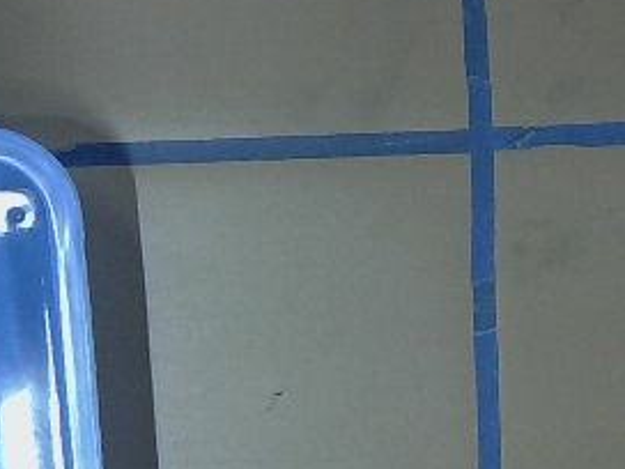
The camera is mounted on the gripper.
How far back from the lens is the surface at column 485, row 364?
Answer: Looks like 18.4 in.
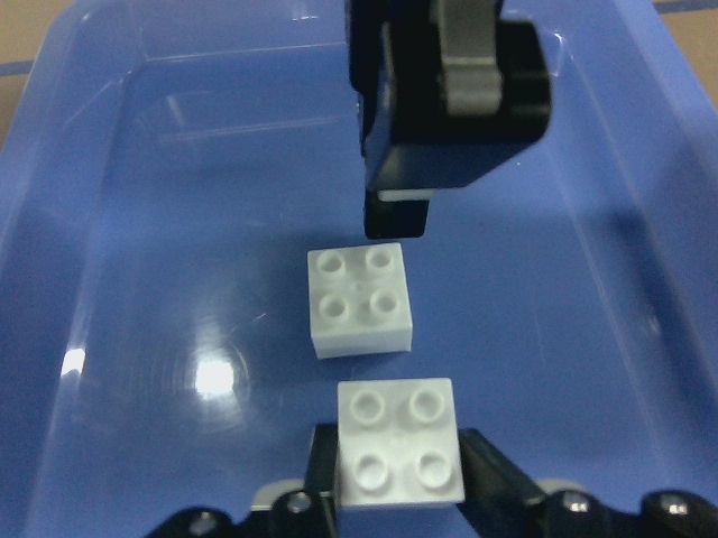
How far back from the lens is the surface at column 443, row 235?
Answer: Looks like 7.9 in.
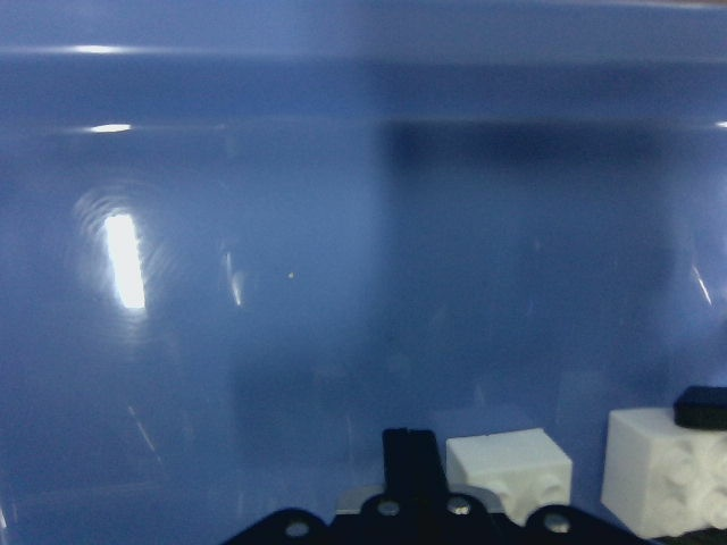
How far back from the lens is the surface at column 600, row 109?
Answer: Looks like 6.0 in.
